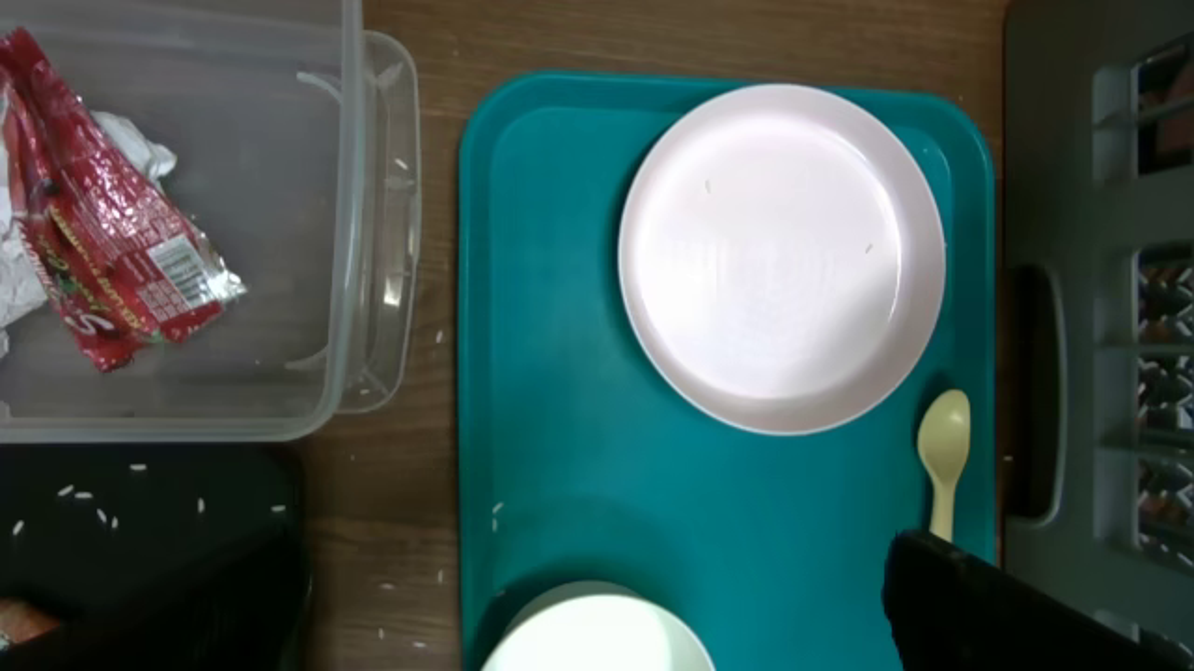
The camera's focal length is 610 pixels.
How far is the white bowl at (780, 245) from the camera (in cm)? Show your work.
True size ≈ 18.8 cm
Opposite edges: (782, 86), (782, 433)
Size in pixels = 433 - 86 = 347 px
Distance = focal length × true size / size in pixels = 610 × 18.8 / 347 = 33.0 cm
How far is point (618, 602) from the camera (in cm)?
28.2
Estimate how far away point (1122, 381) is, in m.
0.31
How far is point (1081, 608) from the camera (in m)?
0.32
